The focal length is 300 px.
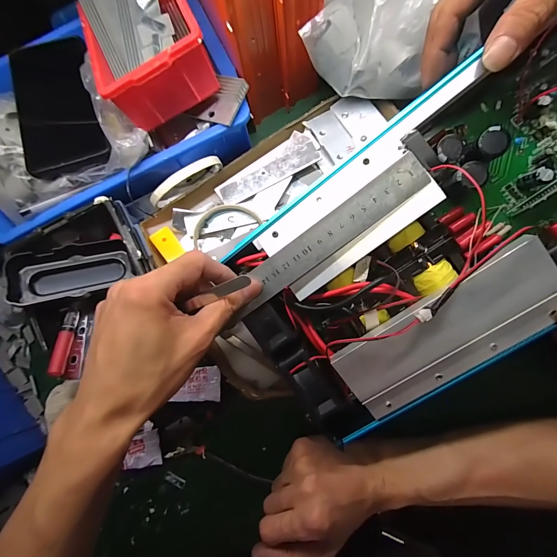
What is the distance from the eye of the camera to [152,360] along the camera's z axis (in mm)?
175

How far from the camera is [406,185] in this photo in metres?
0.213

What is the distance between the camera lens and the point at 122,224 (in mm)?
287

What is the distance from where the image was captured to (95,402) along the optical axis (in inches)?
6.58

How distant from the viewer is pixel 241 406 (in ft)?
1.087

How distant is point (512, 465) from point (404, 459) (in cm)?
8.7

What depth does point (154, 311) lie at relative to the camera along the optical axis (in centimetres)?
17.8

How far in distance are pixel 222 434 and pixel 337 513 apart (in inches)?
5.48

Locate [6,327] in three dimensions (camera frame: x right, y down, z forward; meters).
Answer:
(-0.331, 0.060, 0.357)

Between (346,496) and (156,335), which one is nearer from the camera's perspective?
(156,335)

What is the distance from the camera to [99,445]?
0.530 ft

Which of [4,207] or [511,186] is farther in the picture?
[4,207]

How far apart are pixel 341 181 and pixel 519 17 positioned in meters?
0.140

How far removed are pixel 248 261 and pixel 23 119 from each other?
263 millimetres

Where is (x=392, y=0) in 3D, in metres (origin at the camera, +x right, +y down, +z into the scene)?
(0.100, -0.245, 0.263)

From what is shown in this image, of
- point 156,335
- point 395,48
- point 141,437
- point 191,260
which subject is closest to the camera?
point 156,335

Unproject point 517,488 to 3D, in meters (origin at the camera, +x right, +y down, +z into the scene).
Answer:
(0.201, 0.177, 0.250)

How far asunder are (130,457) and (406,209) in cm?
35.8

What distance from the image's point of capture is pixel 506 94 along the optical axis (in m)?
0.240

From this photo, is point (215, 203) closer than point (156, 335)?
No

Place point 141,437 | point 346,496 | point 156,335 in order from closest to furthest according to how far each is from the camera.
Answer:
1. point 156,335
2. point 346,496
3. point 141,437

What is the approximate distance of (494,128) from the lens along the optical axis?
0.707ft

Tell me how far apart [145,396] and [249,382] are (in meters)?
0.145
